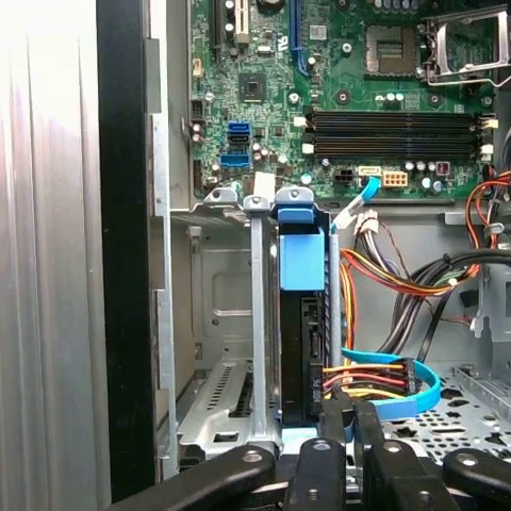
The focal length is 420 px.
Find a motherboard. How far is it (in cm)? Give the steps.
Pixel: (314, 96)
Opposite edges: (192, 100), (492, 100)
Size in the image = 492 - 192 = 300 px
Actual size ≈ 24.2 cm
Distance = focal length × actual size / size in the image = 420 × 24.2 / 300 = 33.9 cm
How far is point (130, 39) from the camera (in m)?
0.17
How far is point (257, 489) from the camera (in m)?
0.10
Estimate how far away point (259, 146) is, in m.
0.33
